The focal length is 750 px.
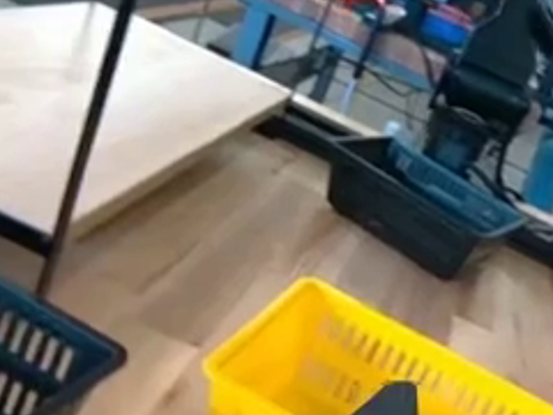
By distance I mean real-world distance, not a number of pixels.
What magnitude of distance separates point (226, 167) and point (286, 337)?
0.28 meters

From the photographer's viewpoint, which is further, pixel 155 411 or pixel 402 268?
pixel 402 268

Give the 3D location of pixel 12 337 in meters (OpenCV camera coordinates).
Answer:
(-0.095, 0.049, 0.297)

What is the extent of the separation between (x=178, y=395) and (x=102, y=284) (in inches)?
3.55

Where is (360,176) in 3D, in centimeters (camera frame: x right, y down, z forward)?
(6.8, -2.5, 60.2)

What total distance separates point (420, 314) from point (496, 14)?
12.36 inches

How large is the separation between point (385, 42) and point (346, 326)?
4.917ft

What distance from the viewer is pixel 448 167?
0.71 m

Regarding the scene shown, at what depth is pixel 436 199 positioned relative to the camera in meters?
0.67

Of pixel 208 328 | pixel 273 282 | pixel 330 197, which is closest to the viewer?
pixel 208 328

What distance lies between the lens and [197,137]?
1.770 feet

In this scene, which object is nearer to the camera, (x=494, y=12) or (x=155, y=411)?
(x=155, y=411)

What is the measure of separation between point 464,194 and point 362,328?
1.070 ft

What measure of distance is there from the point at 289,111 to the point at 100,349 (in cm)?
52.9

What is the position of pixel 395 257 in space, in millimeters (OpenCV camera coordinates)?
(94, 39, 588)

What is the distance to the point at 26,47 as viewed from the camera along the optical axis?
22.49 inches

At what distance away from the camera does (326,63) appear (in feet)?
6.09

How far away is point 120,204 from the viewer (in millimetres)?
428

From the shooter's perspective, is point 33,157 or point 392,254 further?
point 392,254

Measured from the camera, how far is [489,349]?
50.3 cm

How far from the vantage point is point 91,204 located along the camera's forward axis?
400mm

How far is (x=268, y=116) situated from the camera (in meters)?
0.67

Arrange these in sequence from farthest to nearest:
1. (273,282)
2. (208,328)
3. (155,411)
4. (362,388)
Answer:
(273,282) → (208,328) → (362,388) → (155,411)
